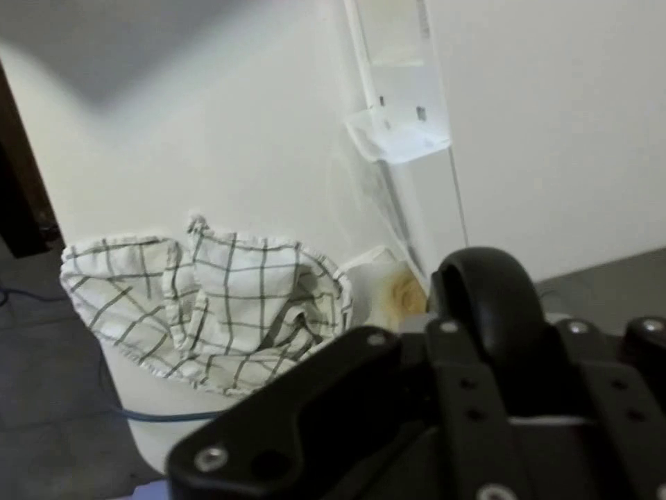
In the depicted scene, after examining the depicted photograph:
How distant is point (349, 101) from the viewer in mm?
572

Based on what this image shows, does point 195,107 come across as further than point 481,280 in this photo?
Yes

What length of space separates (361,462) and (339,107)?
0.504 meters

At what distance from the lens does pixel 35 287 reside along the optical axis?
4.529 ft

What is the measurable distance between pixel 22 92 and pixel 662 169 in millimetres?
578

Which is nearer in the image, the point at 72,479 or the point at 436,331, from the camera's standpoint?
the point at 436,331

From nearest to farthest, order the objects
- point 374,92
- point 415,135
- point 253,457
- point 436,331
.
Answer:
point 253,457
point 436,331
point 415,135
point 374,92

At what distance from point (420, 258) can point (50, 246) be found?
1.167 m

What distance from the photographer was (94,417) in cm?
154.8

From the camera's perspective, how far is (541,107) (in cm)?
27.8

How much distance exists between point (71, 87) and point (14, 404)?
4.253ft

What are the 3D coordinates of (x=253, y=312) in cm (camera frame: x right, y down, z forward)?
(-9.0, 7.1, 58.8)

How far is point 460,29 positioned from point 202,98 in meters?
0.362

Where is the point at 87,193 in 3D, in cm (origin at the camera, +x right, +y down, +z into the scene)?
(-26.7, -6.2, 57.7)

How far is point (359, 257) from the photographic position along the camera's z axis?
63.3 centimetres

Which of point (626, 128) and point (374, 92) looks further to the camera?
point (374, 92)

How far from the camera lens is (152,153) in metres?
0.570

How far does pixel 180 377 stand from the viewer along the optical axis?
0.651m

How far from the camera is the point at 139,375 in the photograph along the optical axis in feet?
2.190

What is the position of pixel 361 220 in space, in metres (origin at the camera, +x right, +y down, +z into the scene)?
(0.035, -0.036, 0.619)

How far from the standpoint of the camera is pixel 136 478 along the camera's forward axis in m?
1.638

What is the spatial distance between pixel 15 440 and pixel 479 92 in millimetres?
1737

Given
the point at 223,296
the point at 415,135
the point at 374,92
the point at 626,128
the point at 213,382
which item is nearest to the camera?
the point at 626,128
